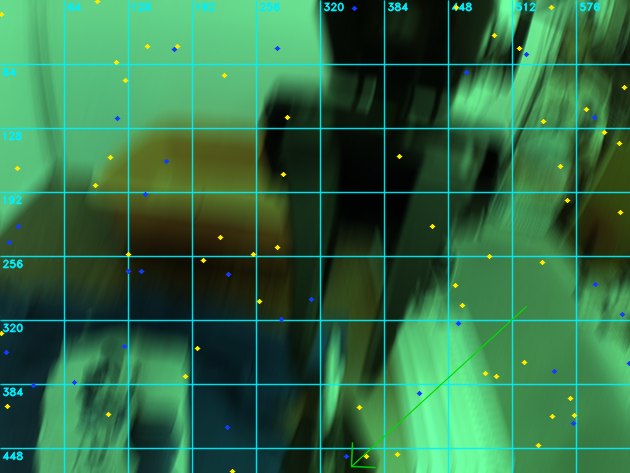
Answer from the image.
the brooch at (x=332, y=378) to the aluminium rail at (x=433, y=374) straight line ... 35.0 cm
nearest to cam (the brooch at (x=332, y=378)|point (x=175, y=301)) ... the brooch at (x=332, y=378)
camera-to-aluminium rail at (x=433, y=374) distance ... 38.8 cm
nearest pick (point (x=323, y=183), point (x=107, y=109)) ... point (x=323, y=183)
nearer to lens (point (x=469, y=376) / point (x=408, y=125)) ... point (x=408, y=125)
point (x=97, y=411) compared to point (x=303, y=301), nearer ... point (x=303, y=301)
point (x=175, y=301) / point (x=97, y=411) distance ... 17.3 cm
